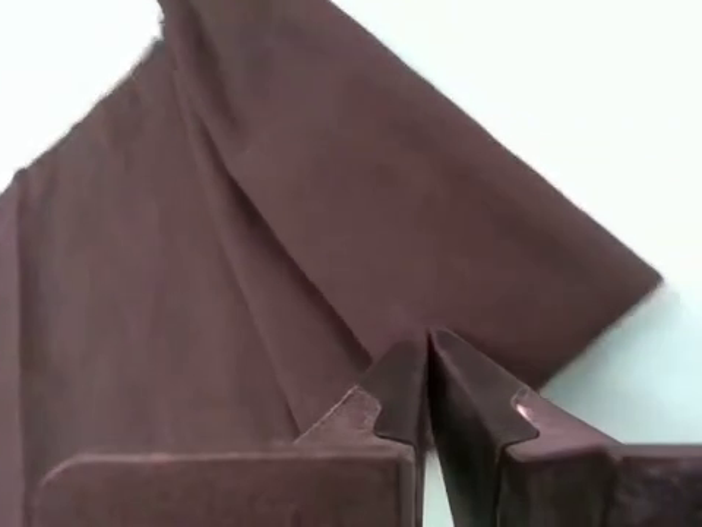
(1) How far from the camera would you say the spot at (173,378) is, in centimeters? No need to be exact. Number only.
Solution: 18
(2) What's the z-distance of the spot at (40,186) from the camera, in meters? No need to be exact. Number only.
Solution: 0.25
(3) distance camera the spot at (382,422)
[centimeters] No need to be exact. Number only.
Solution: 6
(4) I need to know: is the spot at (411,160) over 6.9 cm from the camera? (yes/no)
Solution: Yes
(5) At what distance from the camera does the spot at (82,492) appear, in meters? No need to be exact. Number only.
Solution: 0.04
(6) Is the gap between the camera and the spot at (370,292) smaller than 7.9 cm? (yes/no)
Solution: No
